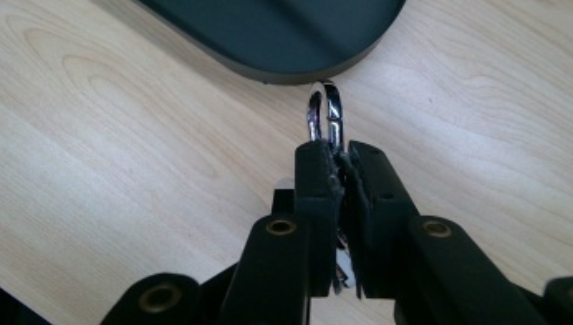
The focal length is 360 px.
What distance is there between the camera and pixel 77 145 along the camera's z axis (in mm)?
237

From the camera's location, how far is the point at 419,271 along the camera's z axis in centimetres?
6.5

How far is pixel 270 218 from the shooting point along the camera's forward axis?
78 mm

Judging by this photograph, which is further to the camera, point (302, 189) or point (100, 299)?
point (100, 299)

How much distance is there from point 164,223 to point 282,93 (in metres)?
0.112

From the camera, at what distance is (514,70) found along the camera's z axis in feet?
0.766

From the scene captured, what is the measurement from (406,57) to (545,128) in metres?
0.106

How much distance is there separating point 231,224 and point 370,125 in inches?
4.35

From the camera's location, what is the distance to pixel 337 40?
9.16 inches

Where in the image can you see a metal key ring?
[327, 110]

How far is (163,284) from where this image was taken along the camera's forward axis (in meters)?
0.062

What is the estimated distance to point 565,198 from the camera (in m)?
0.230

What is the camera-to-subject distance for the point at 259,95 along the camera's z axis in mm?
235

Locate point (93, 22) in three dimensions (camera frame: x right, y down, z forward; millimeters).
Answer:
(-125, -91, 239)

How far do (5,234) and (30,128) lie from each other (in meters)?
0.068

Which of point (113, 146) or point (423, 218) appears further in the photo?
point (113, 146)

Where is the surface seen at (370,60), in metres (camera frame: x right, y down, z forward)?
(0.056, -0.068, 0.235)
